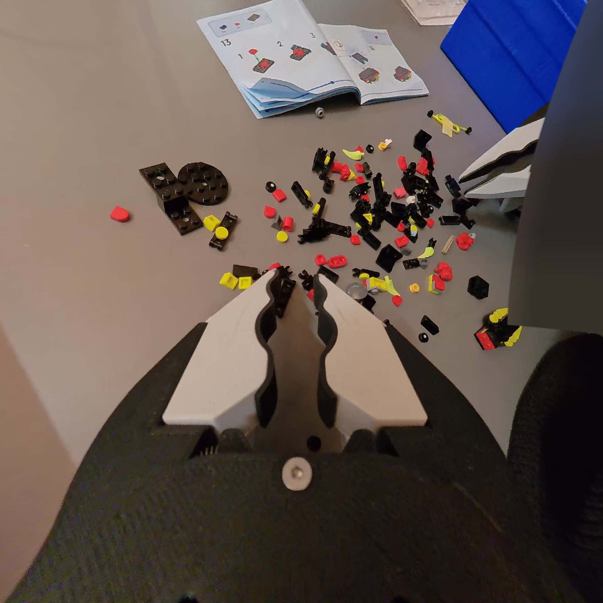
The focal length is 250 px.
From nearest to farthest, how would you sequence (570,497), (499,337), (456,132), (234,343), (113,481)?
(113,481) < (234,343) < (570,497) < (499,337) < (456,132)

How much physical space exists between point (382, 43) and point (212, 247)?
1.218ft

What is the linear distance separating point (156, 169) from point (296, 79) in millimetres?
156

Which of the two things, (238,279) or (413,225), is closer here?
(238,279)

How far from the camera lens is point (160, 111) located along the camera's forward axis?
0.585ft

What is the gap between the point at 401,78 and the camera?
1.030ft

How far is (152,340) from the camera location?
0.448 feet

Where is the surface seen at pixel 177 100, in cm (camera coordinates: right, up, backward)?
(-9.1, 14.8, -18.6)

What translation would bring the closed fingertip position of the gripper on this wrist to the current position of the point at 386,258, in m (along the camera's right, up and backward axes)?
(0.071, 0.021, -0.059)

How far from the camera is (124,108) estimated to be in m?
0.169

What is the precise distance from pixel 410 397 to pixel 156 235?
0.159 metres

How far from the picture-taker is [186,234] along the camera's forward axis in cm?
16.0

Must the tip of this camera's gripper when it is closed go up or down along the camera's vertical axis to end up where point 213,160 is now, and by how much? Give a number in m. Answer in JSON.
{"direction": "up", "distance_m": 0.088}

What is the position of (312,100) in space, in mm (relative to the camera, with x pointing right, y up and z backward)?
(10, 179, -224)

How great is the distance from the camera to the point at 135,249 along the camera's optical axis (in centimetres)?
14.7

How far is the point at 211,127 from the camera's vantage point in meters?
0.191

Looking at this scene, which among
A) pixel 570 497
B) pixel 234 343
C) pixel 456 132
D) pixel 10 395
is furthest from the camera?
pixel 456 132

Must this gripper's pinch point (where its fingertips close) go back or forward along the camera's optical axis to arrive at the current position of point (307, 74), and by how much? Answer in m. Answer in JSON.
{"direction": "forward", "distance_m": 0.071}

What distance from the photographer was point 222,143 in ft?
0.624

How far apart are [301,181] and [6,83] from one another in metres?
0.184

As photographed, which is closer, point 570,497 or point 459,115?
point 570,497

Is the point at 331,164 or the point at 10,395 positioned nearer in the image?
the point at 10,395

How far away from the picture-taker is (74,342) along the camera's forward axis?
124 mm

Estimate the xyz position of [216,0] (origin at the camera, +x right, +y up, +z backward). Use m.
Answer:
(-0.078, 0.276, -0.232)

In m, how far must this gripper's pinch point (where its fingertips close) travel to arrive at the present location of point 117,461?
0.116

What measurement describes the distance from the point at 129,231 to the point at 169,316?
0.183 ft

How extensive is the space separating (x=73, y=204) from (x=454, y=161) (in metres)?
0.375
